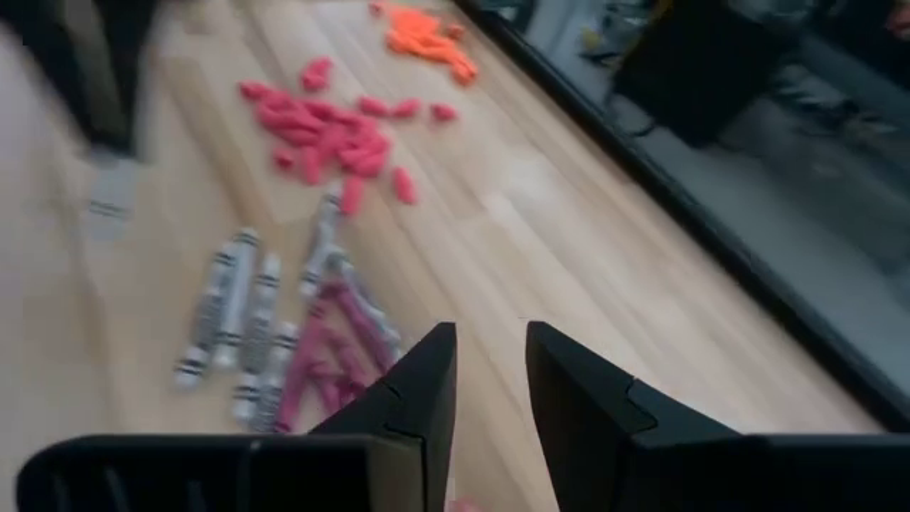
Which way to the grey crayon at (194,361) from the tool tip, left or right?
left

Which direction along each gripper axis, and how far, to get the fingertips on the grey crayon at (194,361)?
left: 127 mm; down: 60 mm; forward: 81 mm

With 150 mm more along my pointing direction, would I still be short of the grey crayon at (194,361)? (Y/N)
N

